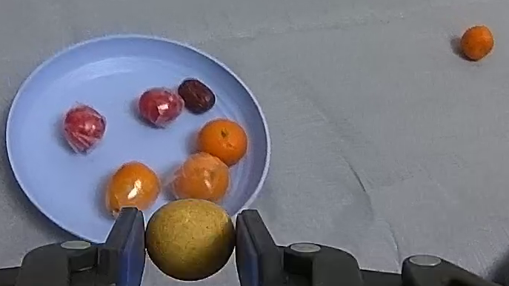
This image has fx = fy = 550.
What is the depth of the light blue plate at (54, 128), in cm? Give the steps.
Actual span ≈ 20.0 cm
Edges: (7, 156), (261, 108)
Span in pixels = √((261 - 7)² + (156 - 108)²) = 258 px
Depth = focal length · actual span / span in pixels = 550 · 20.0 / 258 = 42.6 cm
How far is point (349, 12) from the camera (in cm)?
57.0
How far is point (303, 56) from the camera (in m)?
0.52
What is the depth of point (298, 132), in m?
0.46
